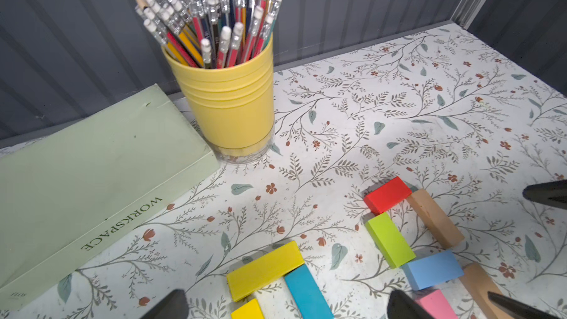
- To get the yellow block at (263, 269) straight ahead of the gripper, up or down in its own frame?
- down
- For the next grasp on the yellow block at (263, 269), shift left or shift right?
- left
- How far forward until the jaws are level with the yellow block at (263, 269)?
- 11.5 cm
